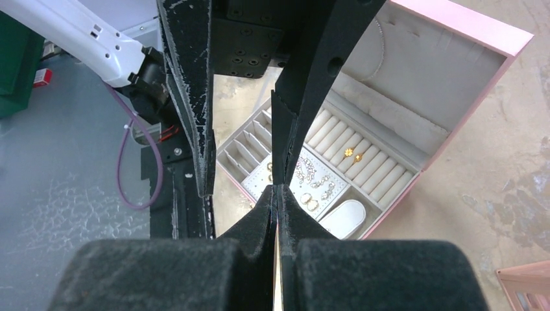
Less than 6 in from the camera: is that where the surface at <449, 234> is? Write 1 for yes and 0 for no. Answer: 0
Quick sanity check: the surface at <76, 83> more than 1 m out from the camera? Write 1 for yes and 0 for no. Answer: 0
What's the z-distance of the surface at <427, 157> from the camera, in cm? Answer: 33.2 cm.
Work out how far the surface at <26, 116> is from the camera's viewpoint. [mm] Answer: 654 mm.
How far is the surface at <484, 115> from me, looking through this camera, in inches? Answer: 16.3 in.
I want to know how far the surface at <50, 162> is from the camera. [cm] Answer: 58.2 cm.
